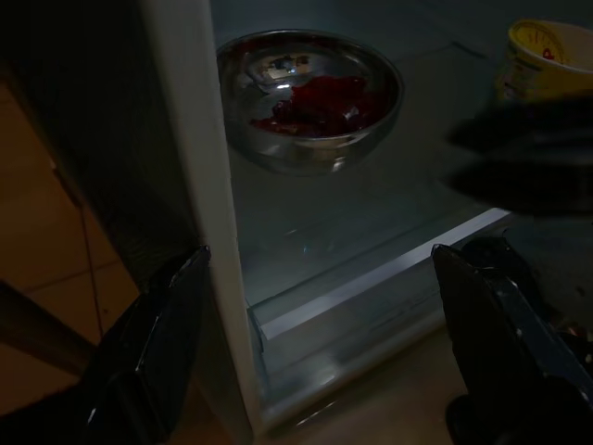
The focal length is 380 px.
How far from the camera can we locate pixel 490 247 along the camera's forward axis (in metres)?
0.37

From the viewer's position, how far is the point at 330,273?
1.253ft

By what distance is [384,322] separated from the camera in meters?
0.56

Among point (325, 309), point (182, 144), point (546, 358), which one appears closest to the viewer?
point (546, 358)

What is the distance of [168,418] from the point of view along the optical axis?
75mm

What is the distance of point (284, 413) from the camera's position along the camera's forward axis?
1.773 feet

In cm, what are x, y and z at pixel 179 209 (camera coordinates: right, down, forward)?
(-3.5, -0.3, 10.8)

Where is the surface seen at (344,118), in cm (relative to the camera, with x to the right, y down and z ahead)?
(4.3, -10.0, 36.5)

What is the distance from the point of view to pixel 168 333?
7.9 cm

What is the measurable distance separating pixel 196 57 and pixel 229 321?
4.68 inches

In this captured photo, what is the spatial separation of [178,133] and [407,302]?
20.54 inches

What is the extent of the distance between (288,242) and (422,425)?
1.371 feet

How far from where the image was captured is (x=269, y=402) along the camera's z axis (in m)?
0.52

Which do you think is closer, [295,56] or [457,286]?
[457,286]

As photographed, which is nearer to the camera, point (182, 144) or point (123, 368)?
point (123, 368)

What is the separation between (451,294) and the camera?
0.329 feet

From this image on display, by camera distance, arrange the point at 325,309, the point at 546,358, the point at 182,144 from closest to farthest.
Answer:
the point at 546,358
the point at 182,144
the point at 325,309

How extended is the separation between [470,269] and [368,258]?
311mm

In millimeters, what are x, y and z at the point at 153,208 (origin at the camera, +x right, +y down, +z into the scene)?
(-43, -4, 111)

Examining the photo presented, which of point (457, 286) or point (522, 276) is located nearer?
point (457, 286)

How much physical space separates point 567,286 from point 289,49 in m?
0.33

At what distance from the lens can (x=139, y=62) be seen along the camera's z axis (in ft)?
0.27

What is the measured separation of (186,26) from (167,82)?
0.49 inches
